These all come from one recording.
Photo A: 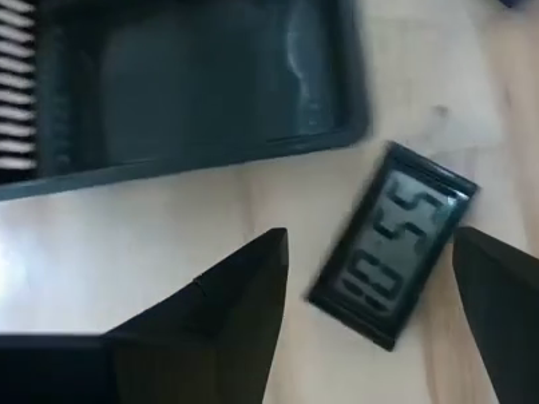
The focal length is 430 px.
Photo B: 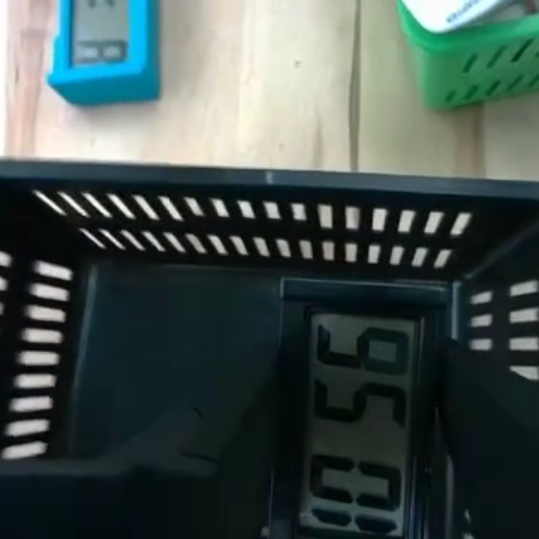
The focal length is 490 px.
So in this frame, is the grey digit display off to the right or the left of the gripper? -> left
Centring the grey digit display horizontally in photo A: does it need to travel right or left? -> left
